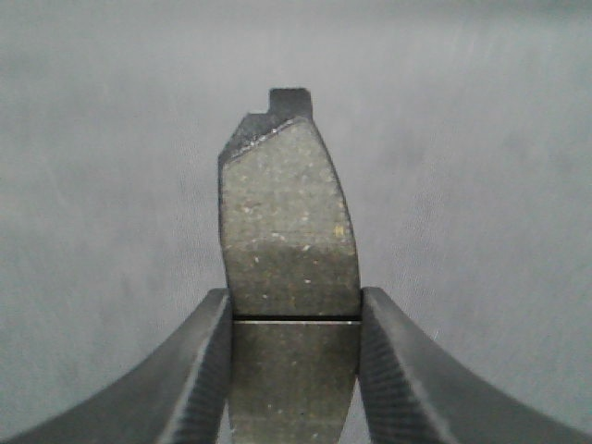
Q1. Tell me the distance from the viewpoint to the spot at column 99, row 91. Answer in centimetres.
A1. It's roughly 49.0 cm from the lens.

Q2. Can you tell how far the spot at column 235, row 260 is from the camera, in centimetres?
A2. 11.5 cm or so.

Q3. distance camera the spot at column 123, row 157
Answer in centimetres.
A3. Roughly 43.4 cm from the viewpoint.

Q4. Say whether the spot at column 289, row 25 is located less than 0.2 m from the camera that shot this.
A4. no

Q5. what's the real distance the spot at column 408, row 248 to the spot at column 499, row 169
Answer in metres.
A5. 0.123 m

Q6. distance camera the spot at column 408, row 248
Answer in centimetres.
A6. It's roughly 36.8 cm from the lens.

